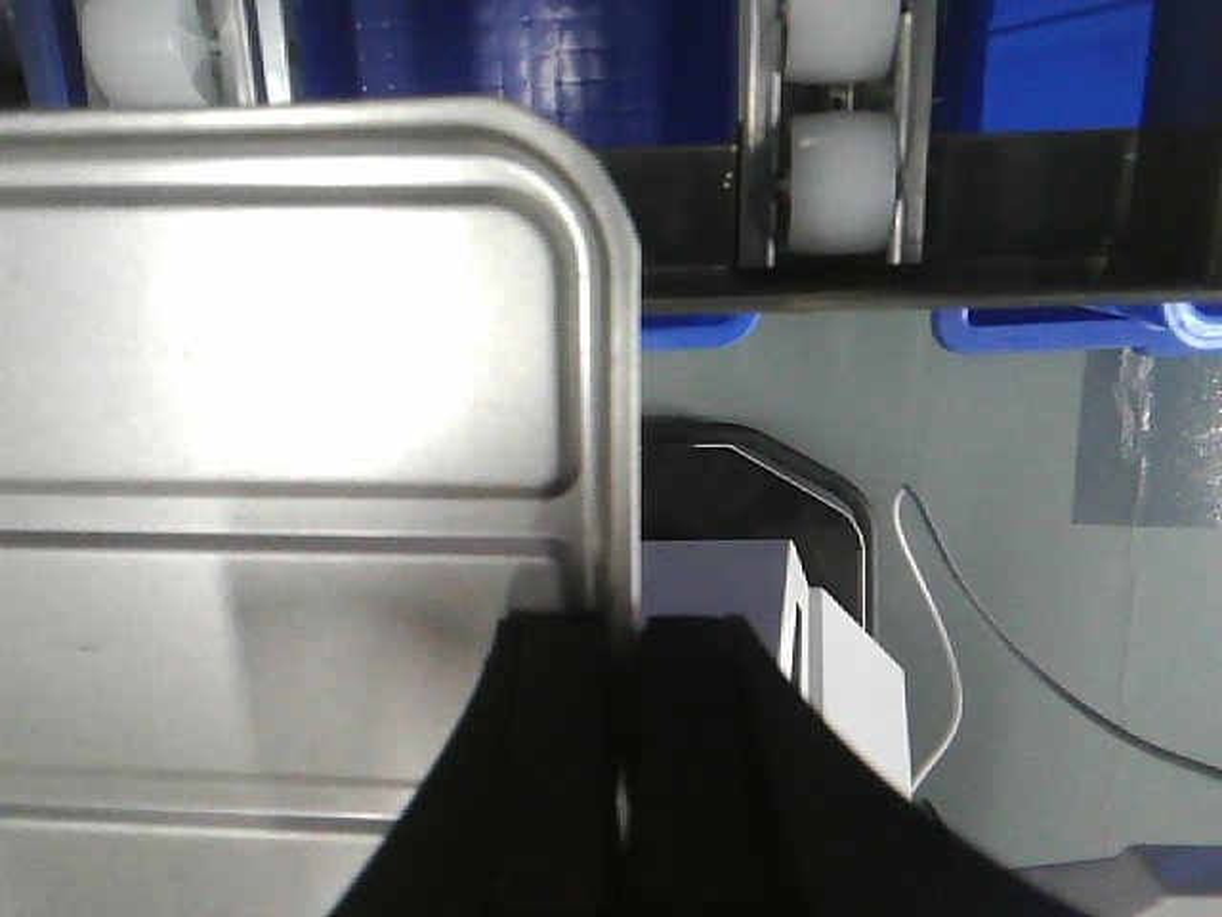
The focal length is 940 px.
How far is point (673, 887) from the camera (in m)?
0.073
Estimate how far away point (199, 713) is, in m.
0.141
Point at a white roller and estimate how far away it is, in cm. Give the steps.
Position in the image: (846, 151)
Edges: (843, 113), (843, 253)
Span in the image = 253 - 113 = 140 px
Real span ≈ 3.0 cm
Depth = focal length * real span / span in the image = 940 * 3.0 / 140 = 20.1 cm
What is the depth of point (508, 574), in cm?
12.7
